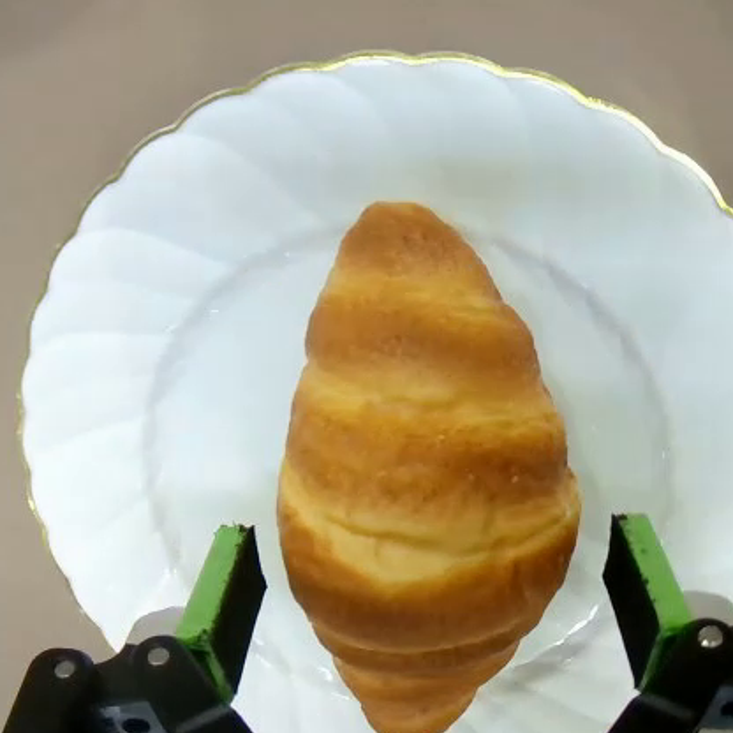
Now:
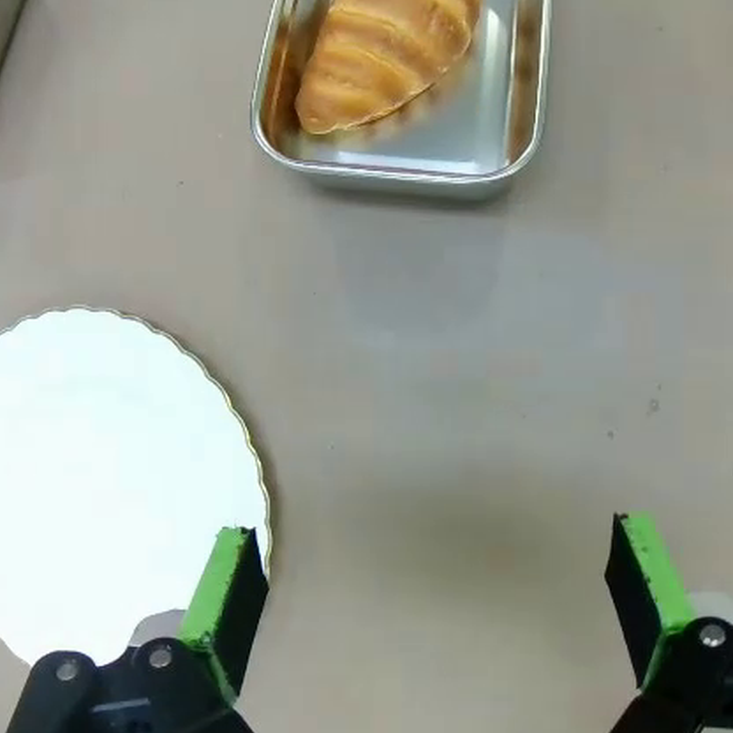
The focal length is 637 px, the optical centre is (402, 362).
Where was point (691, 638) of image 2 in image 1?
on the gripper
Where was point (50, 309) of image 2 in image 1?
[251, 77]
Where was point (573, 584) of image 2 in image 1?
out of view
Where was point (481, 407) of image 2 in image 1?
out of view
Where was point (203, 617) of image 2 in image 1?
on the gripper
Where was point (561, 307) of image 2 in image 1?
out of view
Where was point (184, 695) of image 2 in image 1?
on the gripper
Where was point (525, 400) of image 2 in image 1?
out of view
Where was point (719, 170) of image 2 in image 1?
out of view
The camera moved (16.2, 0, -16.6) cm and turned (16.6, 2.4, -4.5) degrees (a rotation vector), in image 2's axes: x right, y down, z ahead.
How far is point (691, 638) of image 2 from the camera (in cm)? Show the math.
Match in image 1: it moves with the camera, so can't triangulate
Depth by eye ≈ 9.2 cm
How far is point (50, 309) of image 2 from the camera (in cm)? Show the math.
Match in image 1: (251, 77)
Lens distortion: too large to triangulate
Depth by eye ≈ 32.7 cm
